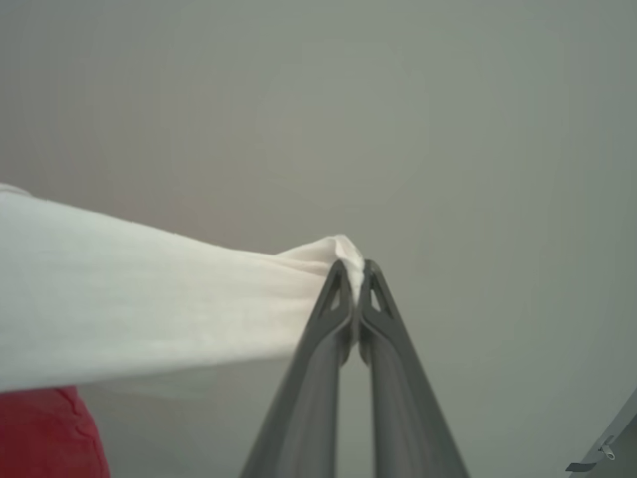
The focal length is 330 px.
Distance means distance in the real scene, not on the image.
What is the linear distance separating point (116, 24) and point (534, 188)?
31.2 centimetres

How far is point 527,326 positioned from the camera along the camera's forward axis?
280 mm

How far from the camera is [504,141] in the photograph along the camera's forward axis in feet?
0.729

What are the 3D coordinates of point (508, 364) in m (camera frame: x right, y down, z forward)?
(0.182, 0.120, 0.298)

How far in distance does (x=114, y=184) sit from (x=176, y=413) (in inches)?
9.90

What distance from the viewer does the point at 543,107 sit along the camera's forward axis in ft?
0.694

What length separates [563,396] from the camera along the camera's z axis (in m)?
0.311

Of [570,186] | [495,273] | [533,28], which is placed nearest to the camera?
[533,28]

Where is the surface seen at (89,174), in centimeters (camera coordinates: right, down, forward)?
(-17.4, -4.9, 25.7)

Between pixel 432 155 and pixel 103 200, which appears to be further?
pixel 103 200

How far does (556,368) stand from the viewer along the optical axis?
297 millimetres

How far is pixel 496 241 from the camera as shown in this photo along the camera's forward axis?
25.2 cm

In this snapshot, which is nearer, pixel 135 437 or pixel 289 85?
pixel 289 85

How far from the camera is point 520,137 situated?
22.0 centimetres

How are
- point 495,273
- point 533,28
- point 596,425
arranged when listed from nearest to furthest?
point 533,28
point 495,273
point 596,425

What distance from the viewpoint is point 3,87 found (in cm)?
23.6

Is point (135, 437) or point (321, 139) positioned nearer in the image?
point (321, 139)

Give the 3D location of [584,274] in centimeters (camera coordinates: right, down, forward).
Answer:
(22.6, 3.0, 25.7)

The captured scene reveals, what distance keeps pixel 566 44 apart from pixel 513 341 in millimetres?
242

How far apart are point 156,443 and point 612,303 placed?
0.492m

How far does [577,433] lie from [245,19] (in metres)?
0.503

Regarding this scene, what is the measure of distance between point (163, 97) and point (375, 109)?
0.479ft

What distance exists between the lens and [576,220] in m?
0.240
